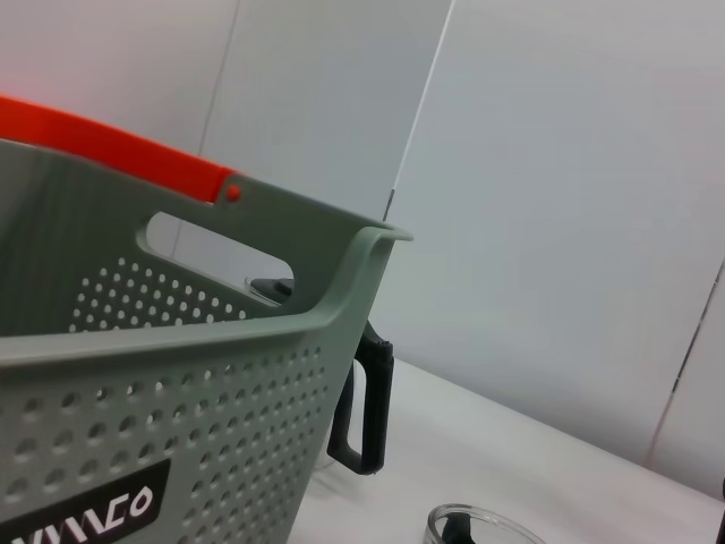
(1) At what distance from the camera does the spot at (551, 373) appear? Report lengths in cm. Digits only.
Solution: 82.5
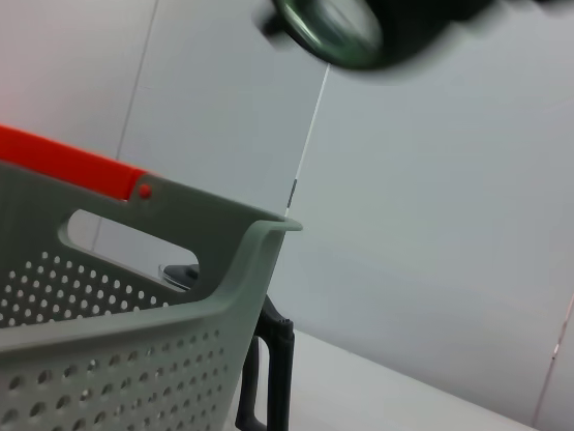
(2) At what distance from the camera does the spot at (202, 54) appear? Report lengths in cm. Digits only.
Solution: 74.4
